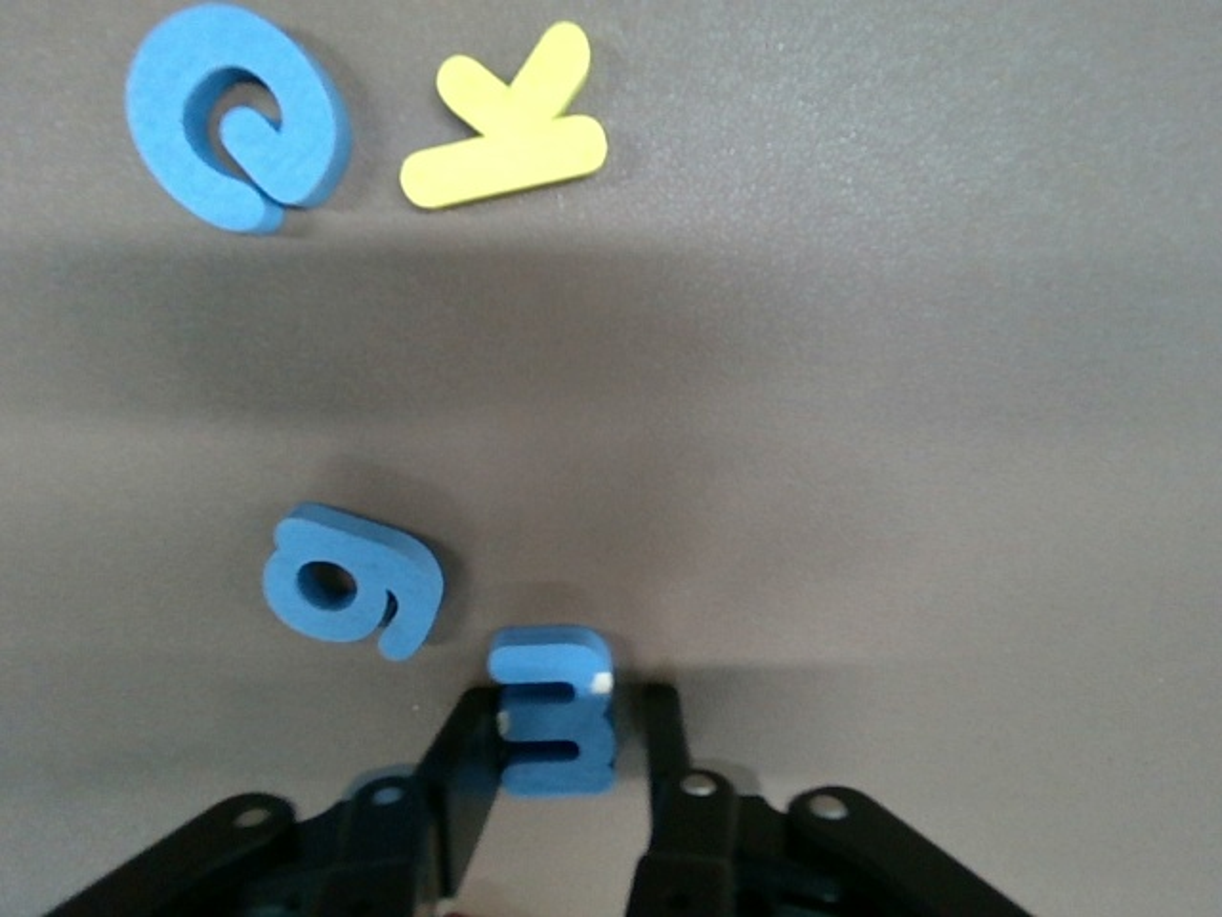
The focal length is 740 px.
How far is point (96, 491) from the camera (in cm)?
13.8
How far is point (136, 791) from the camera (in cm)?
15.8
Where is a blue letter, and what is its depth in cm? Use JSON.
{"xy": [550, 709], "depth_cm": 14.6}
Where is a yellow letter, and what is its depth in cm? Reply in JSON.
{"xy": [508, 121], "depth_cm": 11.5}
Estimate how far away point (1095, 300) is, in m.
0.13
